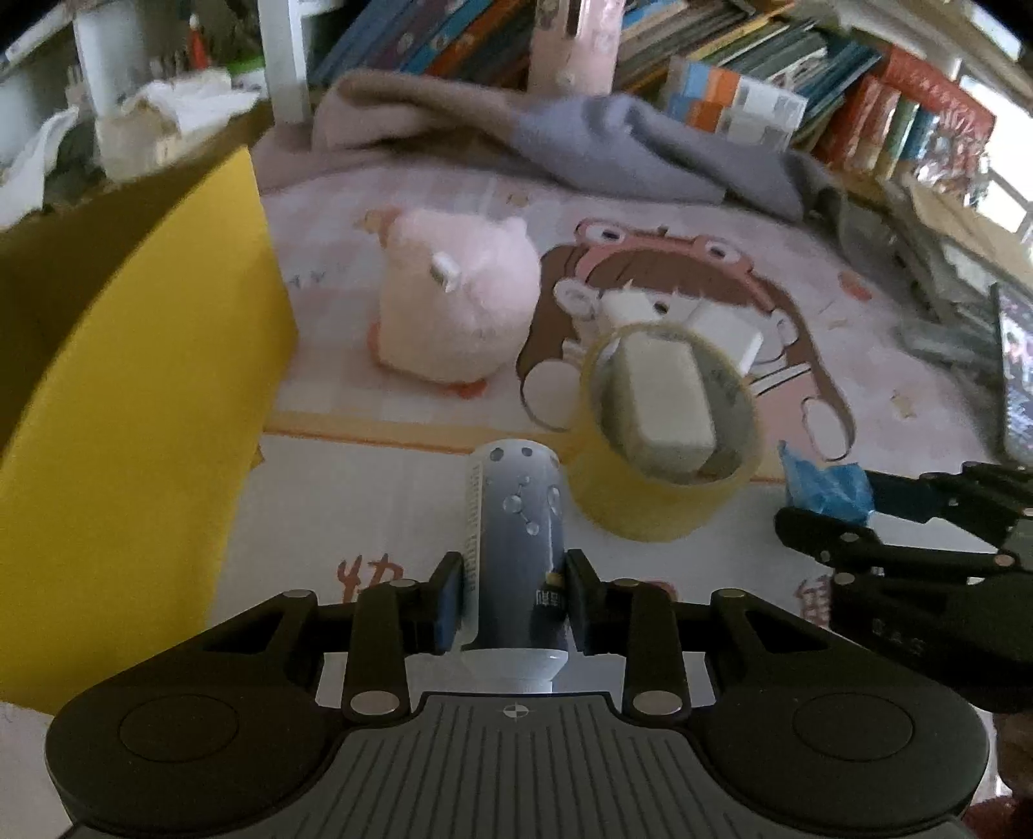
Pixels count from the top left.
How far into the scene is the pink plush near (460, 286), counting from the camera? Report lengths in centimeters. approximately 17.9 centimeters
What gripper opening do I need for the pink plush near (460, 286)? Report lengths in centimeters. approximately 7.0 centimeters
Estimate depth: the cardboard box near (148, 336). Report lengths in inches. approximately 4.7 inches
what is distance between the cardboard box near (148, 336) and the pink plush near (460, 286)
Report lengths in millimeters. approximately 117 millimeters
